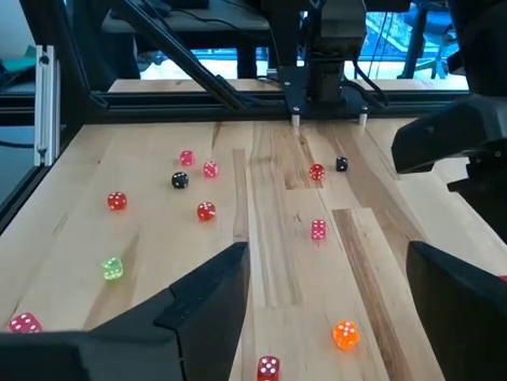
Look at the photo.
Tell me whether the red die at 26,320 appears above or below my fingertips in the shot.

below

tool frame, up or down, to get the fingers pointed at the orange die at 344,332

down

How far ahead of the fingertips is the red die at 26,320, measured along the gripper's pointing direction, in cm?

9.6

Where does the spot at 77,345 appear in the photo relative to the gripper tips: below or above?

below

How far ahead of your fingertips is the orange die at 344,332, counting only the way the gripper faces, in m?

0.100

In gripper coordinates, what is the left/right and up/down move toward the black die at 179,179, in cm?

14.4 to the left, then 6.5 down

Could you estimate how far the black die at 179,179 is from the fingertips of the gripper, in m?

0.311

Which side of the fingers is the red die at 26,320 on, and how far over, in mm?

200 to the left

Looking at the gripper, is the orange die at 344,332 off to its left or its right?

right

